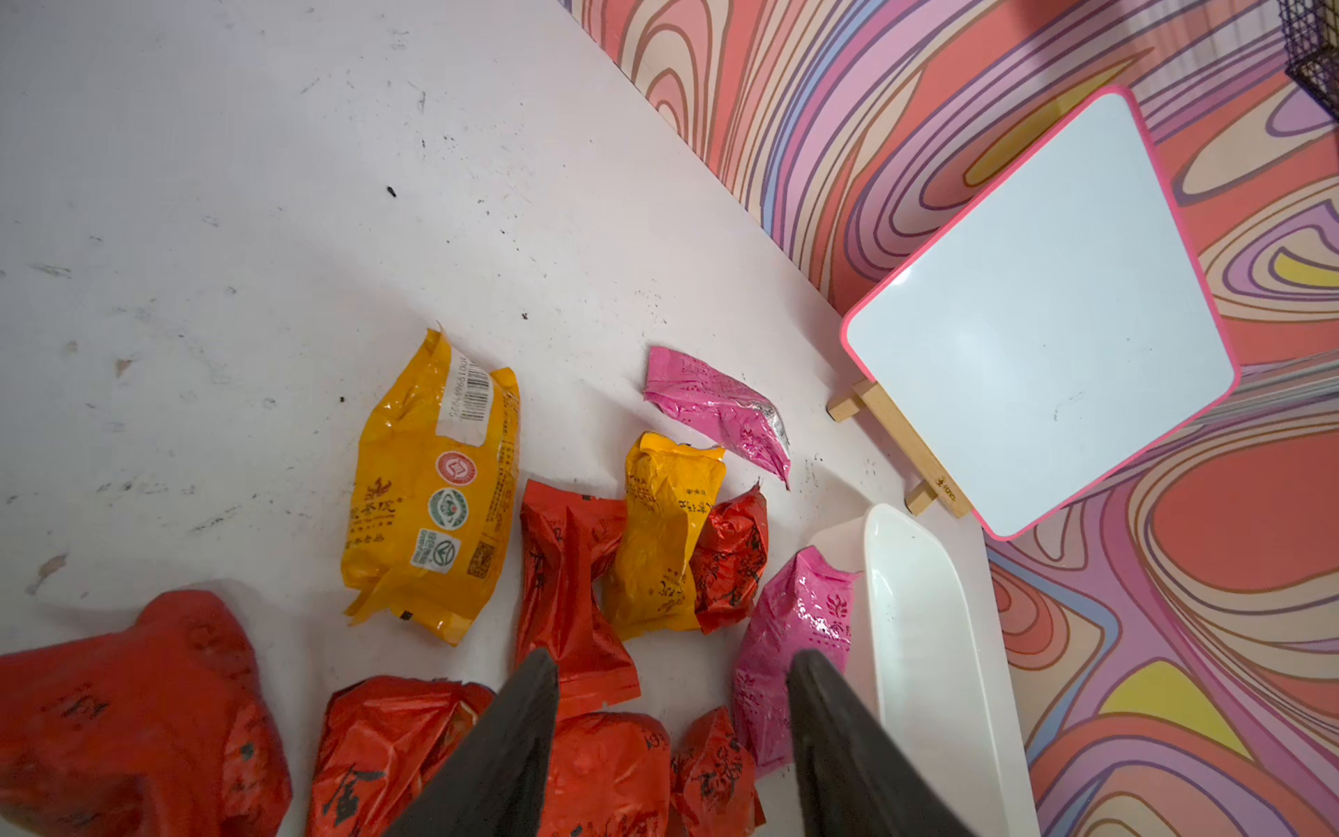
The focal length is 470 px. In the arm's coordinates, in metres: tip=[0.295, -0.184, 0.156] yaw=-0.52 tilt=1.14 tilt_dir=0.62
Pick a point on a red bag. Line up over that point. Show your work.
Red bag: pixel (141, 748)
Going straight down, the gripper lands at: (462, 681)
Error right in the image ≈ -0.077 m
Error up in the image ≈ -0.013 m
Image right, in the arm's axes = (cos(yaw), sin(yaw)) = (cos(-0.52), sin(-0.52)) = (0.868, -0.497)
Image up, in the arm's axes = (-sin(yaw), cos(yaw)) = (0.497, 0.868)
Move = error right · image right + error up · image up = -0.077 · (0.868, -0.497) + (-0.013) · (0.497, 0.868) = (-0.073, 0.027) m
New position = tip + move = (0.295, -0.184) + (-0.073, 0.027) = (0.222, -0.157) m
Length of the move = √((-0.073)² + 0.027²) = 0.078 m
Already lined up (within 0.02 m)? 0.078 ≥ 0.02, so no
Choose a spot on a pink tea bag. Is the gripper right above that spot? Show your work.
Pink tea bag: pixel (694, 393)
Going straight down, the gripper lands at: (462, 681)
Error right in the image ≈ 0.113 m
Error up in the image ≈ 0.152 m
Image right, in the arm's axes = (cos(yaw), sin(yaw)) = (cos(-0.52), sin(-0.52)) = (0.868, -0.497)
Image up, in the arm's axes = (-sin(yaw), cos(yaw)) = (0.497, 0.868)
Move = error right · image right + error up · image up = 0.113 · (0.868, -0.497) + 0.152 · (0.497, 0.868) = (0.174, 0.076) m
New position = tip + move = (0.295, -0.184) + (0.174, 0.076) = (0.469, -0.108) m
Length of the move = √(0.174² + 0.076²) = 0.190 m
Lined up (within 0.02 m)? 0.190 ≥ 0.02, so no
